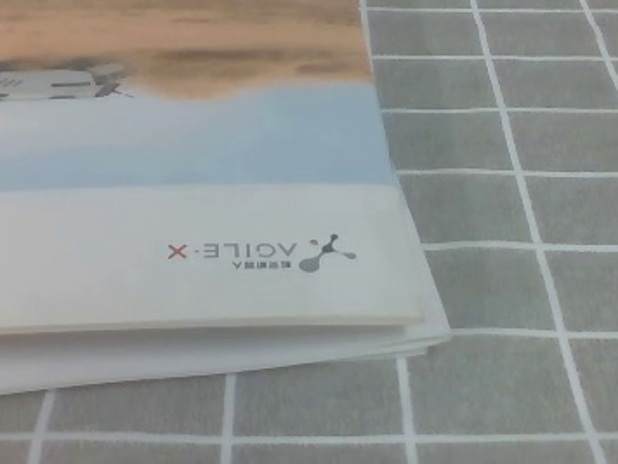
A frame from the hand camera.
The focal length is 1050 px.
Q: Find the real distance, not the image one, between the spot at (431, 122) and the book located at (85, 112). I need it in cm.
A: 12.7 cm
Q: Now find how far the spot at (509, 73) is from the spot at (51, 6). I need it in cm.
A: 18.6 cm
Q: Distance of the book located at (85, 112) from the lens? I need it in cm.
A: 36.7 cm
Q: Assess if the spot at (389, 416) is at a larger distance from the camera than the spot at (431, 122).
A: no
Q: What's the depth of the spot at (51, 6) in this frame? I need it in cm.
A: 42.8 cm
